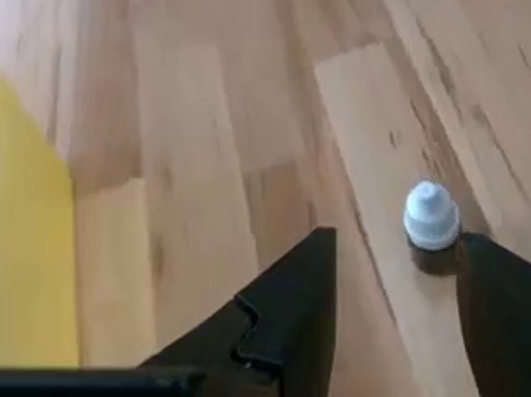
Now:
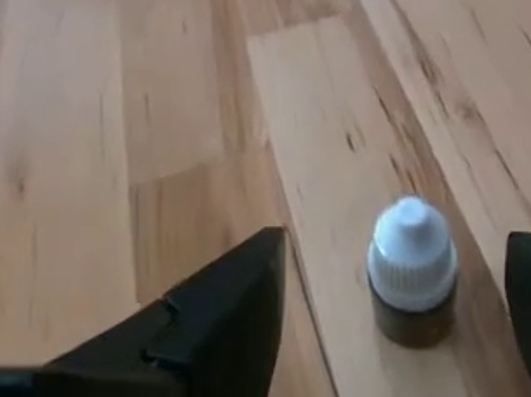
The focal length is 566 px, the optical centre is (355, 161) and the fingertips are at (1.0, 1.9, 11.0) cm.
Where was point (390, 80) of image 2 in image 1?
[420, 93]
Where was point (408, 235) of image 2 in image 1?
[426, 205]
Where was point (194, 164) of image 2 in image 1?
[285, 159]
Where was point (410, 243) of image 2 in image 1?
[427, 209]
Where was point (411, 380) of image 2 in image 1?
[436, 296]
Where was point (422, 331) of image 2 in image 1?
[440, 264]
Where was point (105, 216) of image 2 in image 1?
[228, 199]
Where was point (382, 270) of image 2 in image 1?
[411, 225]
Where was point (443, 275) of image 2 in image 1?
[449, 228]
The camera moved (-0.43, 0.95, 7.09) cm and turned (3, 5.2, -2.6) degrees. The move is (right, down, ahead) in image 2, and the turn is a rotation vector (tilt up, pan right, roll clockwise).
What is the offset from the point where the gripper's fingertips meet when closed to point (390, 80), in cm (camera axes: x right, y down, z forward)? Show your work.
Match in image 1: (420, 93)
Lens distortion: small
Corrected for the turn = (420, 93) rotated by (-3, -5.2, 2.6) degrees = (370, 125)
Shift in y = 125 − 80 = 45 px
Pixels from centre = 125 − 161 = -36 px
Depth = (focal length × move down − pixels from centre × move ahead) ÷ shift = (566 × 0.95 − (-36) × 7.09) ÷ 45 = (537.7 − (-255.24)) ÷ 45 = 792.94 ÷ 45 = 17.6 cm
Right of the camera = (x − centre x) × depth ÷ focal length = (390 − 355) × 17.6 ÷ 566 = 1.1 cm
Down from the camera = (y − centre y) × depth ÷ focal length = (80 − 161) × 17.6 ÷ 566 = -2.5 cm
From the fingertips = (right, down, depth) − fingertips = (1.1, -2.5, 17.6) − (1.0, 1.9, 11.0) = (0.1, -4.4, 6.6) cm
Would closing now pinch that exact spot? no
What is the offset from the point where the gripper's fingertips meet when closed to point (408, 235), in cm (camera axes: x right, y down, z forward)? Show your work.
Match in image 1: (426, 205)
Lens distortion: small
Corrected for the turn = (426, 205) rotated by (-3, -5.2, 2.6) degrees = (372, 237)
Shift in x = 372 − 408 = -36 px
Pixels from centre = 372 − 355 = 17 px
Depth = (focal length × move right − pixels from centre × move ahead) ÷ shift = (566 × (-0.43) − 17 × 7.09) ÷ (-36) = (-243.38 − 120.53) ÷ (-36) = -363.91 ÷ (-36) = 10.1 cm
Right of the camera = (x − centre x) × depth ÷ focal length = (408 − 355) × 10.1 ÷ 566 = 0.9 cm
Down from the camera = (y − centre y) × depth ÷ focal length = (235 − 161) × 10.1 ÷ 566 = 1.3 cm
From the fingertips = (right, down, depth) − fingertips = (0.9, 1.3, 10.1) − (1.0, 1.9, 11.0) = (-0.1, -0.6, -0.9) cm
Would closing now pinch that exact spot? yes
